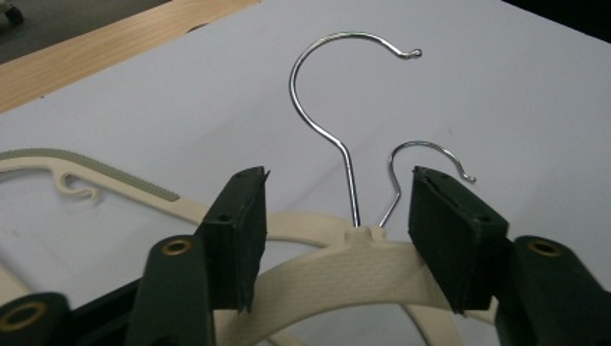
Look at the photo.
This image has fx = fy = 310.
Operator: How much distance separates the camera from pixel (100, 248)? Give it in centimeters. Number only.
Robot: 16
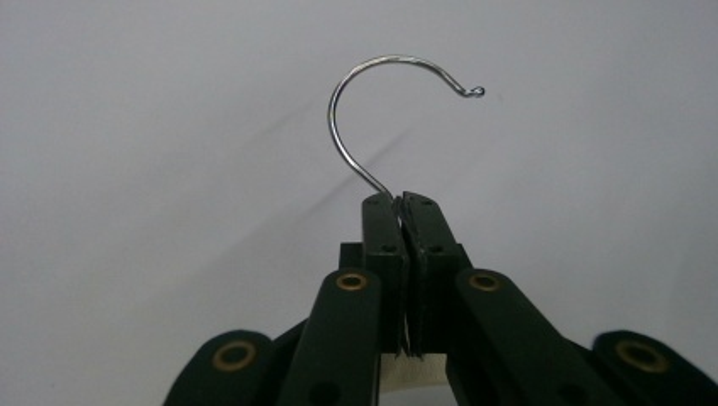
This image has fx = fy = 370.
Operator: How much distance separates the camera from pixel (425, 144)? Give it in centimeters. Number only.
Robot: 17
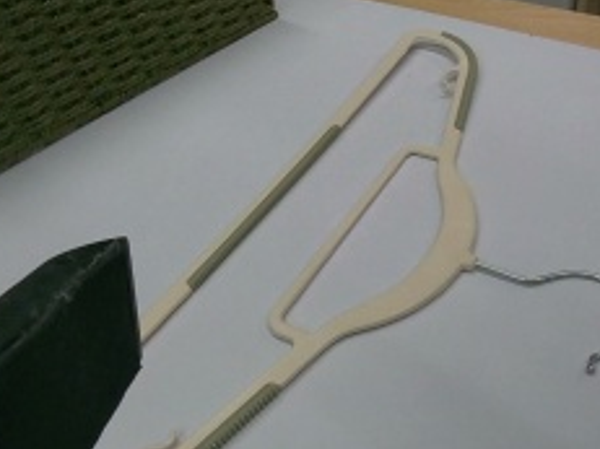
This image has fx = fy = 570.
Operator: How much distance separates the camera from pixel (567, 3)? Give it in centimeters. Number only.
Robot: 139
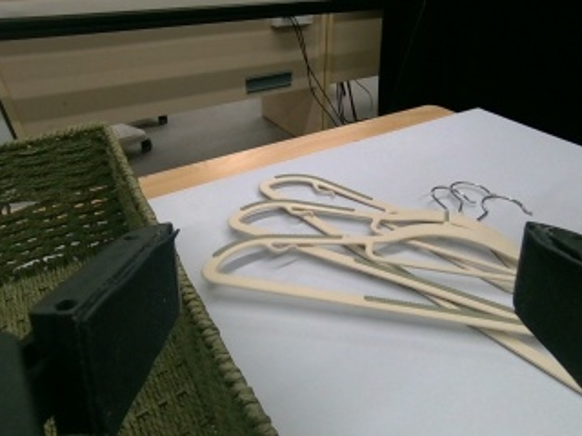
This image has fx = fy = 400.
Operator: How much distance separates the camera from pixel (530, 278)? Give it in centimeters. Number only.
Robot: 9
